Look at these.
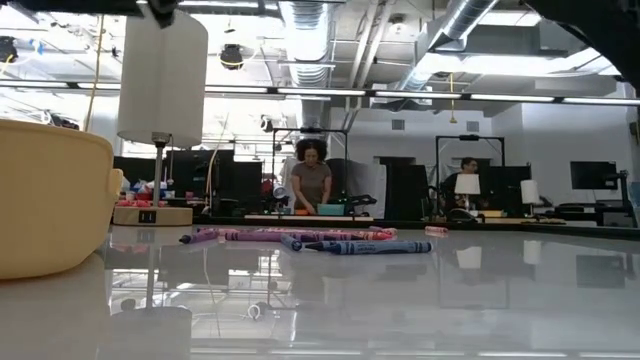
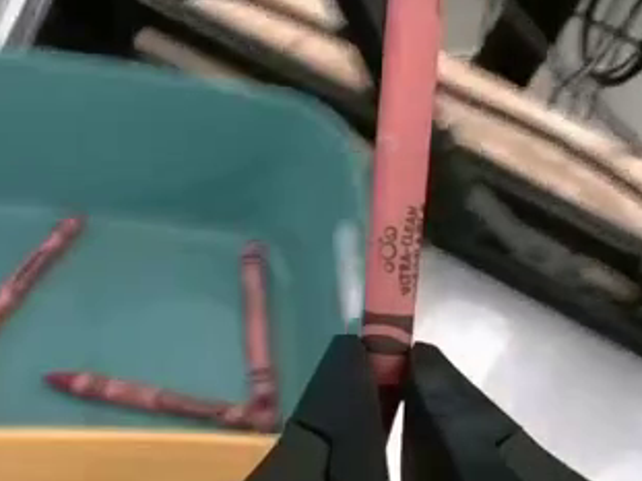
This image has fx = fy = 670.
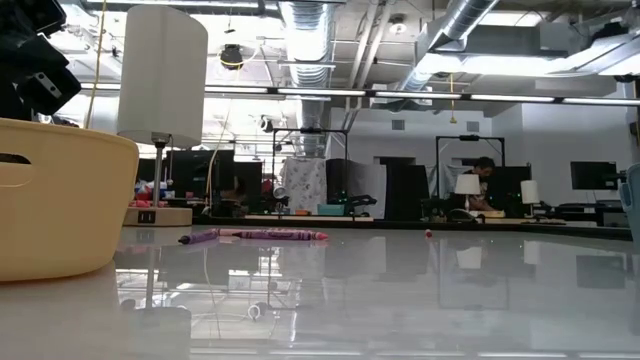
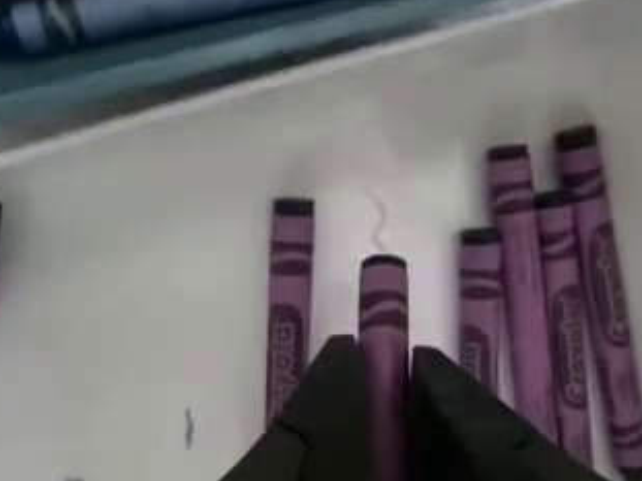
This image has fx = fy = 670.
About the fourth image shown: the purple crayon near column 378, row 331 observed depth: 10.2 cm.
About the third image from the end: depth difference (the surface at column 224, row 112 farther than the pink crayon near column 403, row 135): 17.4 cm.
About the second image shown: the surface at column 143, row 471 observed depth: 20.7 cm.
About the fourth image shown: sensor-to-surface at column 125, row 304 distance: 12.9 cm.
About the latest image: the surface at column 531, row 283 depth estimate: 14.2 cm.
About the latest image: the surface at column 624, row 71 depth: 13.5 cm.
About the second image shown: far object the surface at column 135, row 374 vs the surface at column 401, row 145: The surface at column 135, row 374.
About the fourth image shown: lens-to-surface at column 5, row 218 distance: 12.2 cm.
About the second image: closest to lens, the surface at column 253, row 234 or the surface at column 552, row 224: The surface at column 253, row 234.
